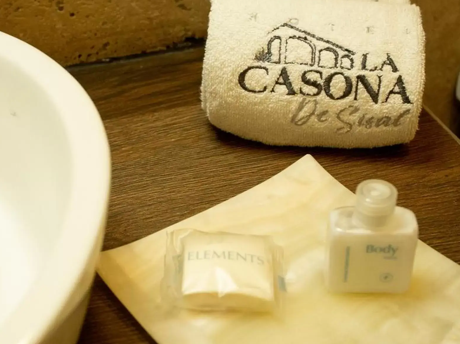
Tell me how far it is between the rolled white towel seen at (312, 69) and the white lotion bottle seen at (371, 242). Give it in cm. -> Around 14.4 centimetres.
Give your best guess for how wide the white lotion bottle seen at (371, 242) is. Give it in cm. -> 4.6 centimetres, roughly.
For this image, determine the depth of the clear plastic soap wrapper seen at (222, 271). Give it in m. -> It's about 0.470 metres away.
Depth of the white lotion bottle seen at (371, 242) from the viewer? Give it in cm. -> Maybe 46.0 centimetres.
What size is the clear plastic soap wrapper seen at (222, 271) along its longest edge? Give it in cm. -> That's around 6.2 centimetres.
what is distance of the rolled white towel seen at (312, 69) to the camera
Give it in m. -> The camera is 0.561 metres from the rolled white towel seen at (312, 69).
